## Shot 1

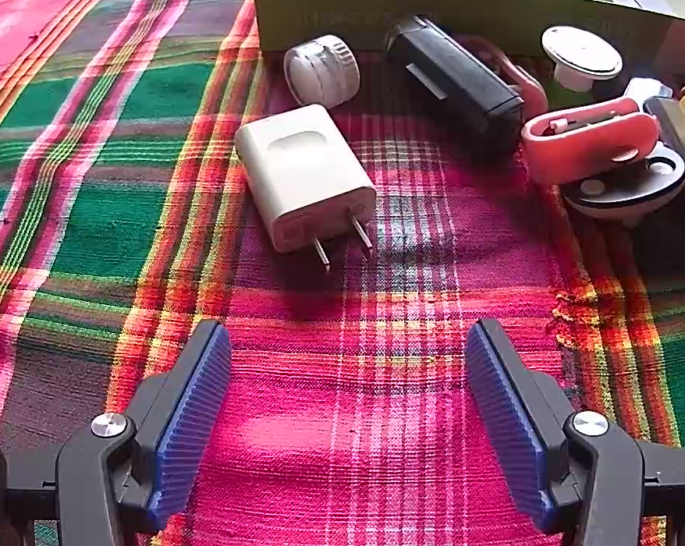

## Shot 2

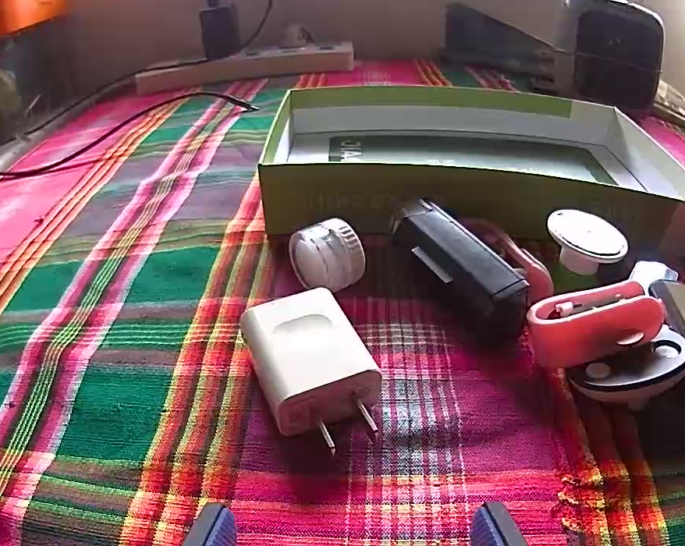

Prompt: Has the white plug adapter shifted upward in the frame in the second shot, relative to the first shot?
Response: no

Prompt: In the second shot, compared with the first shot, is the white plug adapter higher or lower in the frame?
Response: lower

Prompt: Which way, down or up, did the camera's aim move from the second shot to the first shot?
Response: down

